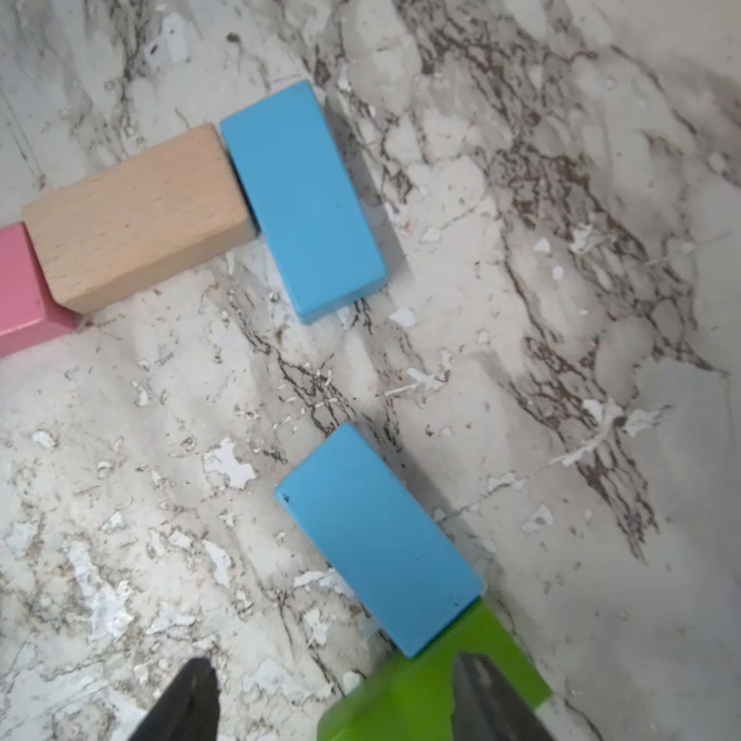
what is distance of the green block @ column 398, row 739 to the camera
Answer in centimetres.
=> Looks like 13.1 centimeters.
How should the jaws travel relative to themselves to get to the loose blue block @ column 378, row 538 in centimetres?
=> Roughly 1.4 centimeters to the right, 0.0 centimeters up and 4.2 centimeters forward.
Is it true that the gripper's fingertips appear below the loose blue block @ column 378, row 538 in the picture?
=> Yes.
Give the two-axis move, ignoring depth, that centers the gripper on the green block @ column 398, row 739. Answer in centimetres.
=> Go 1.9 centimeters to the right and 4.4 centimeters down.
